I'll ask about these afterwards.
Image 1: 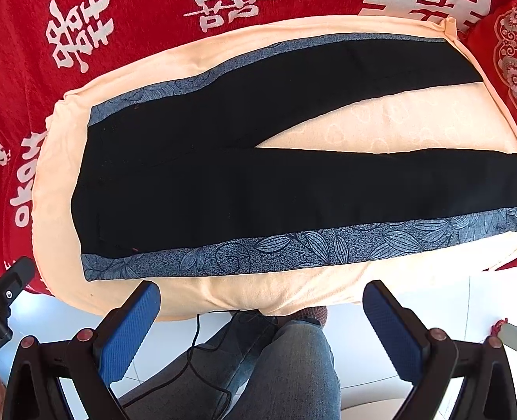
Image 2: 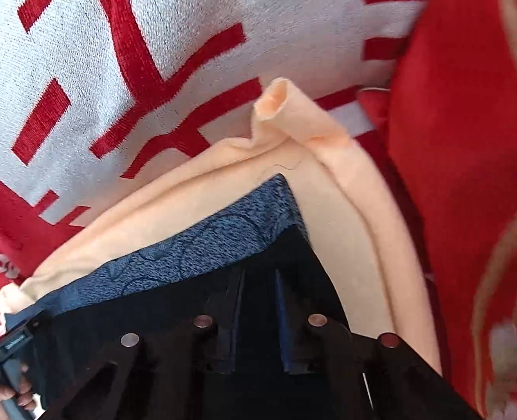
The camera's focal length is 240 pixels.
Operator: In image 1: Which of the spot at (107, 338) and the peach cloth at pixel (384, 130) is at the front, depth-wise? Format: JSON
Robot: {"value": "spot at (107, 338)"}
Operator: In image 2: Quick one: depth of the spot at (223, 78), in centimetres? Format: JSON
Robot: {"value_cm": 12.6}
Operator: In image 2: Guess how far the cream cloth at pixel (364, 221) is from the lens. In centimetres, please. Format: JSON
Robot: {"value_cm": 15.0}
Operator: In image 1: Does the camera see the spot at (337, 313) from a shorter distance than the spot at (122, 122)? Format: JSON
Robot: {"value": false}
